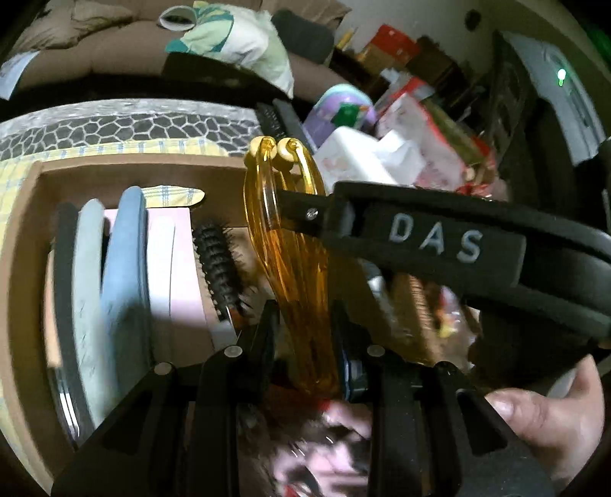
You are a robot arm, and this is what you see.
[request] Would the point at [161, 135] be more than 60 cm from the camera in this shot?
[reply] No
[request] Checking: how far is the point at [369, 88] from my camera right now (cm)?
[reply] About 101.7 cm
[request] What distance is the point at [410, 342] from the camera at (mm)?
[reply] About 223 mm
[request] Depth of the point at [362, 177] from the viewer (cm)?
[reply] About 28.1 cm
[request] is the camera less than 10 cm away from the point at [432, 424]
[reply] Yes
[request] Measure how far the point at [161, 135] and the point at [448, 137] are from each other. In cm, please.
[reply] About 44.1 cm
